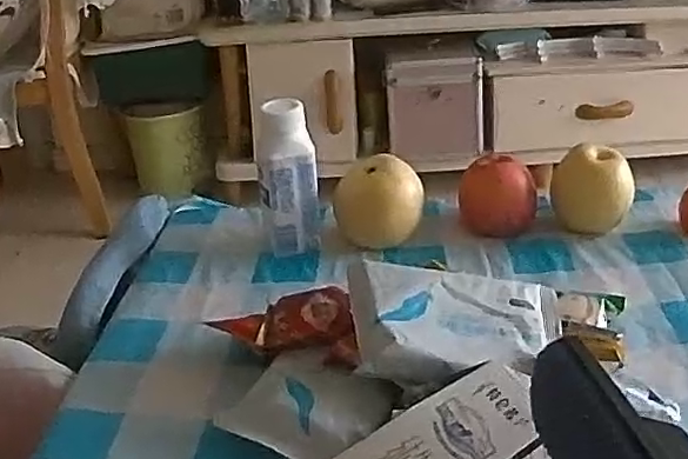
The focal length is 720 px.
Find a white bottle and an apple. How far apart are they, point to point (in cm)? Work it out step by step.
White bottle: at (287, 173), depth ≈ 61.2 cm
Apple: at (496, 194), depth ≈ 60.2 cm
Gap in the image plane ≈ 18.5 cm
Depth gap = 61.2 − 60.2 = 1.0 cm
Distance = √(gap in the image plane² + depth gap²) = √(18.5² + 1.0²) = 18.5 cm
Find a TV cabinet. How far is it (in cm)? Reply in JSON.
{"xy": [543, 73], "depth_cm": 152.0}
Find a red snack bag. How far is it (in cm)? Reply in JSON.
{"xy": [296, 321], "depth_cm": 47.2}
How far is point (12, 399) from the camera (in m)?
0.507
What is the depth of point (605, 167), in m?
0.574
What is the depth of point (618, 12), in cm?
146.9
